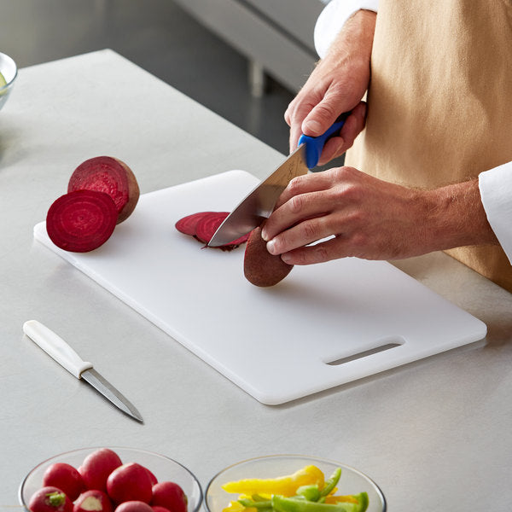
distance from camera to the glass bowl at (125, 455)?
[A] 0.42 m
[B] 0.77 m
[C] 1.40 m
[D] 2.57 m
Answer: C
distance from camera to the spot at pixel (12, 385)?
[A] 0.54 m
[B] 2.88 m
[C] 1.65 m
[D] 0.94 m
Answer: C
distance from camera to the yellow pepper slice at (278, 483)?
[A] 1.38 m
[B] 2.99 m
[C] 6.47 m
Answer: A
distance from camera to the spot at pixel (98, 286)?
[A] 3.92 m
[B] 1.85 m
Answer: B
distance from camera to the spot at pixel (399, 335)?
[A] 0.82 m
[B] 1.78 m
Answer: B
